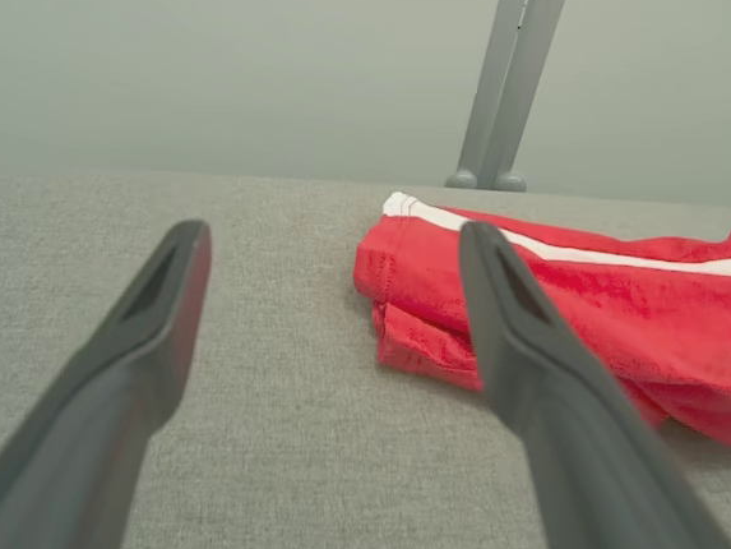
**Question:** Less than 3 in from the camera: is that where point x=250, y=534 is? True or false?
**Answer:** false

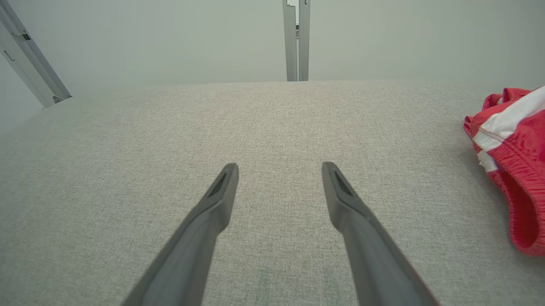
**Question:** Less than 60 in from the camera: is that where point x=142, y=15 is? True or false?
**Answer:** true

